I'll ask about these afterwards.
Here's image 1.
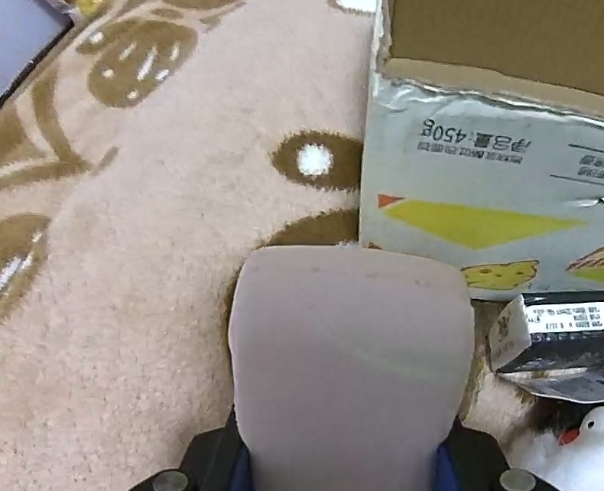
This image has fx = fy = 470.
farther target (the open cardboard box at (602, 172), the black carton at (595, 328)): black carton
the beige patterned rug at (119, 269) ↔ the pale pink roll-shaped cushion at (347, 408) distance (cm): 15.7
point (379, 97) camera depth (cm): 9.4
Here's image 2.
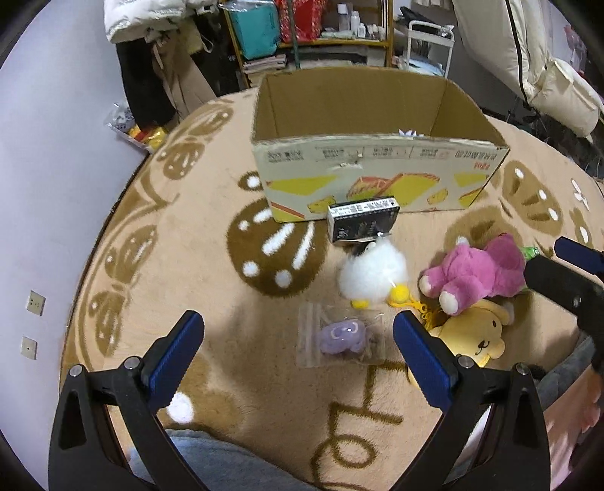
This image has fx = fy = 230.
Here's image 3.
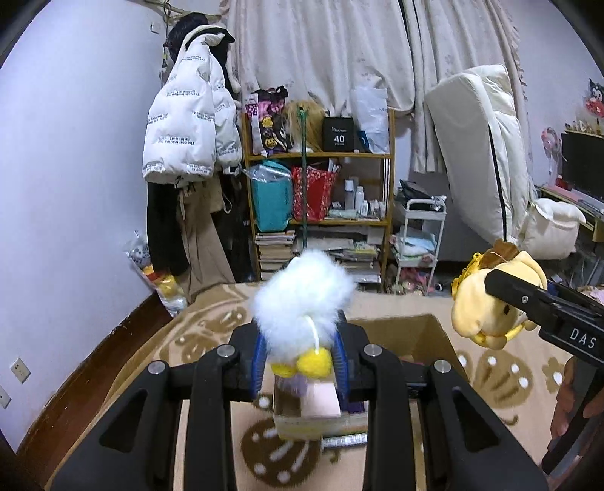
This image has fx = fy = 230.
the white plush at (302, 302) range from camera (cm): 9.6
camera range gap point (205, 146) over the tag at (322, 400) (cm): 49.4
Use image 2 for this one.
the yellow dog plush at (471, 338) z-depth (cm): 14.1
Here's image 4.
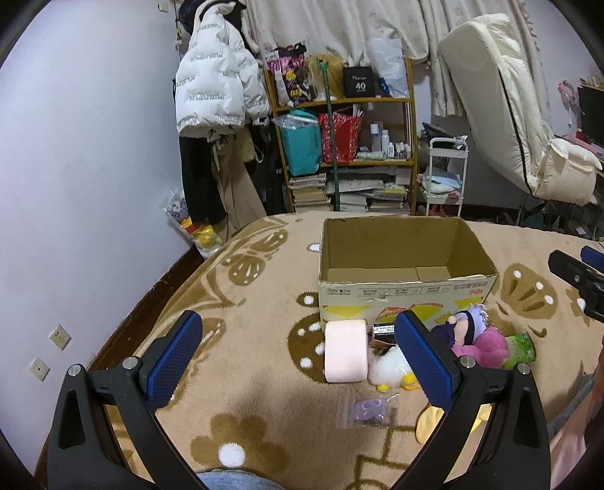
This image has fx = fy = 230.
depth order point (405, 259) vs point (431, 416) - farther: point (405, 259)
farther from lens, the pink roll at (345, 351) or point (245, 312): point (245, 312)
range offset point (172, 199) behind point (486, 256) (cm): 82.9
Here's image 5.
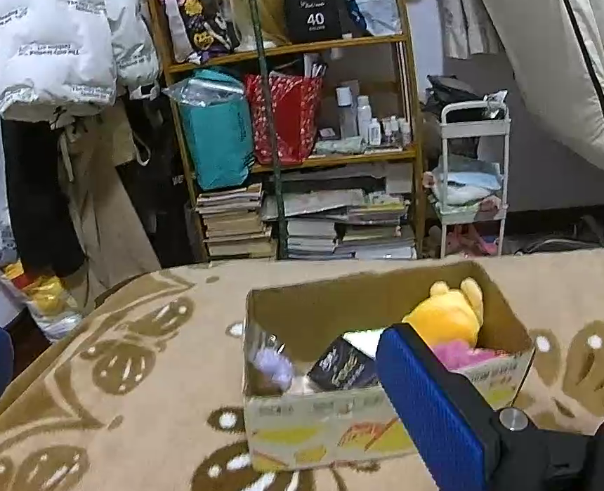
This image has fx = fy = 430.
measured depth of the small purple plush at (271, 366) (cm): 35.4
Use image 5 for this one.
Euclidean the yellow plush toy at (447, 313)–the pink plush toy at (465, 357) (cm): 5.4
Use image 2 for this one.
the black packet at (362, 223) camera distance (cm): 20.3
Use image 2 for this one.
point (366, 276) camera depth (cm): 17.3
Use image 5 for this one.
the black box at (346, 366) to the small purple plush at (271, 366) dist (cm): 6.1
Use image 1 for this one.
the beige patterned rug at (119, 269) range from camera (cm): 21.0
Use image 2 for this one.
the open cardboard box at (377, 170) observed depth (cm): 17.7
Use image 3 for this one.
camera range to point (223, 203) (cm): 111.3
